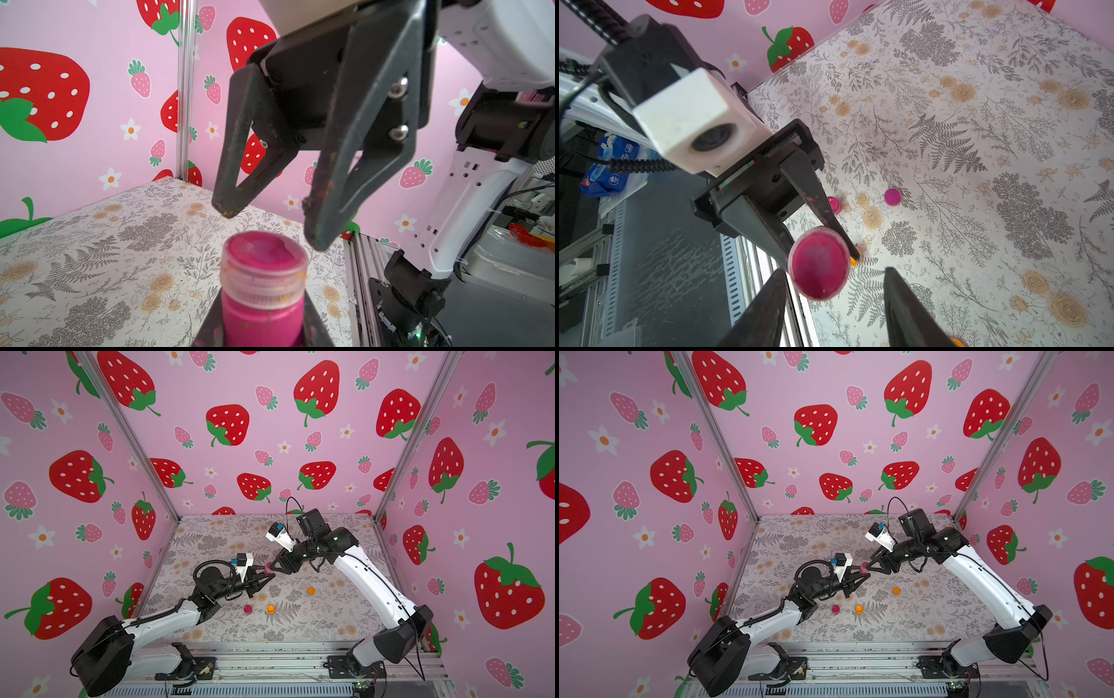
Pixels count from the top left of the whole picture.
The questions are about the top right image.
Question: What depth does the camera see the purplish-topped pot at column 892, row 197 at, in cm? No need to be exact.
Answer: Maybe 38cm.

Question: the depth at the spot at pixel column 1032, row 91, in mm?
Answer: It's 375mm away.

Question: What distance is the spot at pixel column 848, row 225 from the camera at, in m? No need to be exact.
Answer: Its depth is about 0.39m.

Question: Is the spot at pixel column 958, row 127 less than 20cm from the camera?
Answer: no

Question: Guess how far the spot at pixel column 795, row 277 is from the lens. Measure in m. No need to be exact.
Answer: I'd say 0.10m.

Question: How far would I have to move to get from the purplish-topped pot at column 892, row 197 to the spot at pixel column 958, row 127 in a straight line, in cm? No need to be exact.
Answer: They're about 19cm apart.

